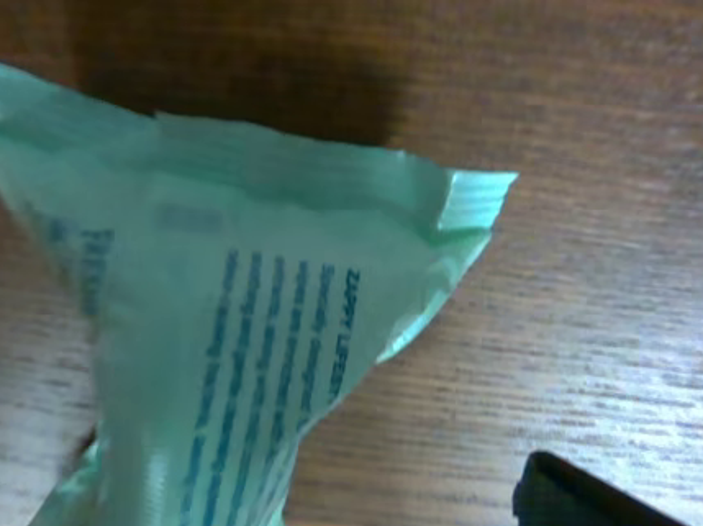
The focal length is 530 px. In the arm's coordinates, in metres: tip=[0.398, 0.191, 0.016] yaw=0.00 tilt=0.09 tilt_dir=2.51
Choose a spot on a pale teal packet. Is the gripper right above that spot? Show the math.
Pale teal packet: pixel (263, 253)
Spot straight below the gripper: (278, 406)
Error right in the image ≈ -0.002 m
Error up in the image ≈ 0.043 m
Image right, in the arm's axes = (cos(yaw), sin(yaw)) = (cos(0.00), sin(0.00)) = (1.000, 0.000)
Image up, in the arm's axes = (-sin(yaw), cos(yaw)) = (0.000, 1.000)
Move = error right × image right + error up × image up = -0.002 × (1.000, 0.000) + 0.043 × (0.000, 1.000) = (-0.002, 0.043) m
Target = tip + move = (0.398, 0.191) + (-0.002, 0.043) = (0.396, 0.234) m
Length of the move = √((-0.002)² + 0.043²) = 0.043 m
Lined up (within 0.02 m)? 0.043 ≥ 0.02, so no
